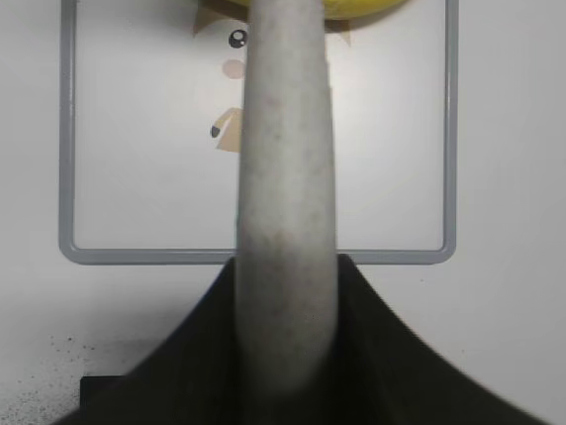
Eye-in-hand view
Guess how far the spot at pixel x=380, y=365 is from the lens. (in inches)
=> Approximately 3.0 inches.
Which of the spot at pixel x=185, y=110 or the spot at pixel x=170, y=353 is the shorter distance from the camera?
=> It looks like the spot at pixel x=170, y=353 is nearer.
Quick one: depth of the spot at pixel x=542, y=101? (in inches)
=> It's roughly 11.3 inches from the lens.
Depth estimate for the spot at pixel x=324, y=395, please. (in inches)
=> That's 3.4 inches.
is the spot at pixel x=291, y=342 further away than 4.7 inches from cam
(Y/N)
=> N
